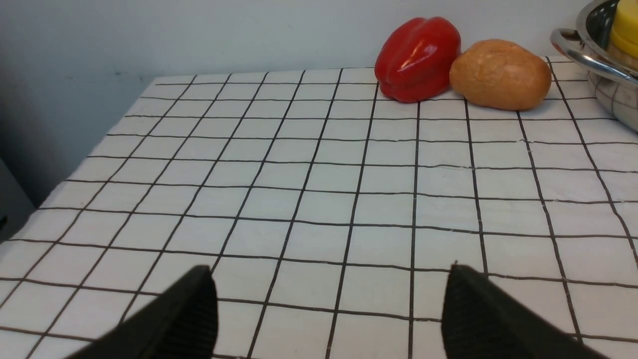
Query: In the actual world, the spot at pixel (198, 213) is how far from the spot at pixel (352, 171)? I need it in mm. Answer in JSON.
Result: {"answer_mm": 134}
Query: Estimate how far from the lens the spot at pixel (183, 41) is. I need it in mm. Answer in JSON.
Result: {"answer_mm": 535}
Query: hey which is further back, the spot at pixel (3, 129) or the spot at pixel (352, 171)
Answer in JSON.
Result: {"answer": "spot at pixel (3, 129)"}
